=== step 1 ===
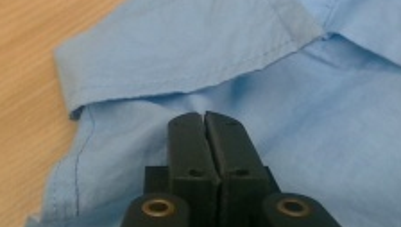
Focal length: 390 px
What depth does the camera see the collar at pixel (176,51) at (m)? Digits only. 0.137
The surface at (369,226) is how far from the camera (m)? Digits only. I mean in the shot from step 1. 0.095
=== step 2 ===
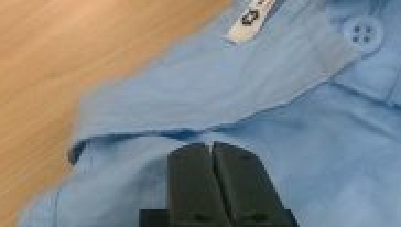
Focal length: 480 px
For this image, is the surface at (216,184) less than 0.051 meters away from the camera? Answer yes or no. no
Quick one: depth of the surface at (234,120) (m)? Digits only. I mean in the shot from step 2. 0.146
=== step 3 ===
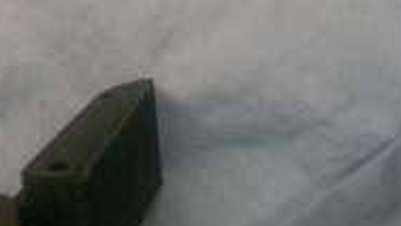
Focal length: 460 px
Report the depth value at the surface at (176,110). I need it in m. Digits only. 0.102
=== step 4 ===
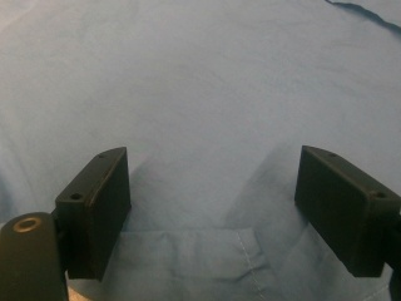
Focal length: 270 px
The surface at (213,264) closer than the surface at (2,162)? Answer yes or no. yes
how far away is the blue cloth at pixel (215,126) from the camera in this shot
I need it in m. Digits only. 0.145
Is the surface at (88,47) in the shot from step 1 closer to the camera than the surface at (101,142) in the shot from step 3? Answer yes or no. no
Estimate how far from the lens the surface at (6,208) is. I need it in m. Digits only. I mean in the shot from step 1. 0.123
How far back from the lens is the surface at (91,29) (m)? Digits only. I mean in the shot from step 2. 0.240
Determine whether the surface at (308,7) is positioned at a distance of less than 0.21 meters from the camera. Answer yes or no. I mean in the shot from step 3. yes
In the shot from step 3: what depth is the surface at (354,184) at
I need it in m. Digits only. 0.091
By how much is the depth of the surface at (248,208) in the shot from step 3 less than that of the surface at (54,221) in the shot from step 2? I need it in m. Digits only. 0.020
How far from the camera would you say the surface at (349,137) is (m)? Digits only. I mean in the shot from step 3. 0.096
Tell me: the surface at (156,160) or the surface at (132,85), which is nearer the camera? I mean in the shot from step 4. surface at (156,160)
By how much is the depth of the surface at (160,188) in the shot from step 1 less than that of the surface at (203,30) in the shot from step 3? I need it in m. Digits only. 0.033
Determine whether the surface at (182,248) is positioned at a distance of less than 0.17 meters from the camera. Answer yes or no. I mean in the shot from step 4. yes
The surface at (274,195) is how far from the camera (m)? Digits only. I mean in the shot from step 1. 0.074
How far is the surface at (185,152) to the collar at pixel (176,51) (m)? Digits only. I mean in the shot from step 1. 0.060
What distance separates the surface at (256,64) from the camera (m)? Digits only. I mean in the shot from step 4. 0.170
